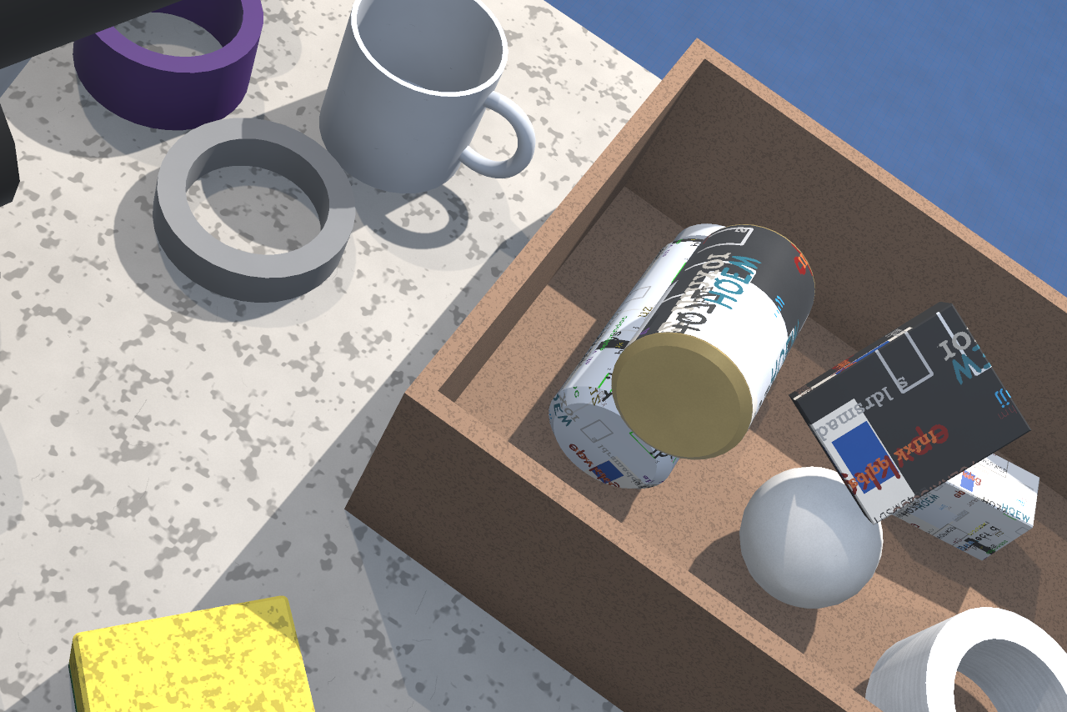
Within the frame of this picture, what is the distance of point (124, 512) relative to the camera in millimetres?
643

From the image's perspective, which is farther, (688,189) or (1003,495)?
(688,189)

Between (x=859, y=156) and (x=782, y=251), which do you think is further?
(x=859, y=156)

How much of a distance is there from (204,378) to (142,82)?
6.53 inches

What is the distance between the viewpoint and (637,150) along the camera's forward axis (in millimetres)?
746

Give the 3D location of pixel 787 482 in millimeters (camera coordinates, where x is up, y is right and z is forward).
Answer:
(-64, 129, 701)

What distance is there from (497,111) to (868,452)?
0.27m

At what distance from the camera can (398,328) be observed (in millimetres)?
746

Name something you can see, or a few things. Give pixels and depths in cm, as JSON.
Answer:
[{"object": "ball", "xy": [809, 539], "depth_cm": 68.1}]

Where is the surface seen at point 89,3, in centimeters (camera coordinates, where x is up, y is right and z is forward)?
(8.8, -11.1, 34.3)

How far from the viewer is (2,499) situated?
24.71 inches

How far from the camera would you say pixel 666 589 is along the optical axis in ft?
1.92

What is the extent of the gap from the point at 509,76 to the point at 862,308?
26.3cm

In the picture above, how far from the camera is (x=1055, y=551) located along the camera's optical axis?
81.5cm

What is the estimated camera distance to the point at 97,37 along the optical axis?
71.9 cm

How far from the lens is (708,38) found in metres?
2.00

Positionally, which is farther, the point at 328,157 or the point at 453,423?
the point at 328,157

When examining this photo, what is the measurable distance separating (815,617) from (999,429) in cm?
14.9
